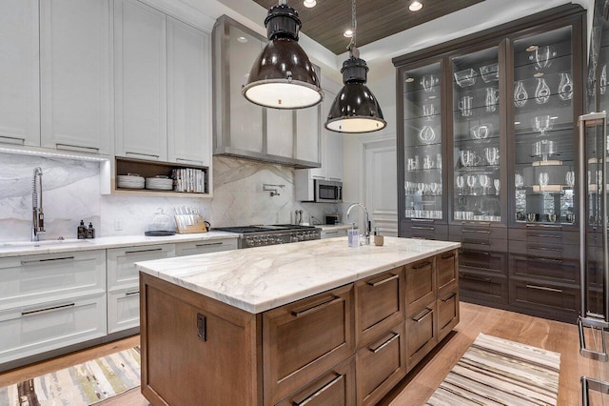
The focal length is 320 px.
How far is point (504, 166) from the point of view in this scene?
3689mm

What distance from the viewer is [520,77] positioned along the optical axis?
3.71m

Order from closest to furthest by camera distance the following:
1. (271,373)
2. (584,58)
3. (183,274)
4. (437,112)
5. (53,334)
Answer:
1. (271,373)
2. (183,274)
3. (53,334)
4. (584,58)
5. (437,112)

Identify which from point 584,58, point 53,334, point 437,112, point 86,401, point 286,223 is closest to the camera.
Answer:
point 86,401

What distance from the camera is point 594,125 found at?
54.0 inches

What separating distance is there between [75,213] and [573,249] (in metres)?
4.92

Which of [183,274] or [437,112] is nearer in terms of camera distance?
[183,274]

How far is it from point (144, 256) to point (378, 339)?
7.27 feet

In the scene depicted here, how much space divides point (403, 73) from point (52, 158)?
4.24 metres

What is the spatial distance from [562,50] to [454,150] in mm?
1457

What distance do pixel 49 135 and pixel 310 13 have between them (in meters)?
3.14

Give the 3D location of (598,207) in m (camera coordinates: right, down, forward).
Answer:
(1.31, 0.02, 1.45)

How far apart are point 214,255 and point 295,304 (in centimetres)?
97

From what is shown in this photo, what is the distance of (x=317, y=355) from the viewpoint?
145cm

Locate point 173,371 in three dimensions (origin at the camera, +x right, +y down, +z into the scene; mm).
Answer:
(-660, 848, 1638)

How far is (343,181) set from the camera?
5.95 metres

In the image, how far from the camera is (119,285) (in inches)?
112

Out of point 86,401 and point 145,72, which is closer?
point 86,401

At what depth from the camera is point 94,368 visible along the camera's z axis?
7.84 feet

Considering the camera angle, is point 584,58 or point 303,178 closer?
point 584,58

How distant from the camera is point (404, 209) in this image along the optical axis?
4516 millimetres

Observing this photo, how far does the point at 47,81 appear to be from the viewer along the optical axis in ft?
8.79

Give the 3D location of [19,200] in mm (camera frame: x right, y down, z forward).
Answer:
(-2462, -21, 2803)
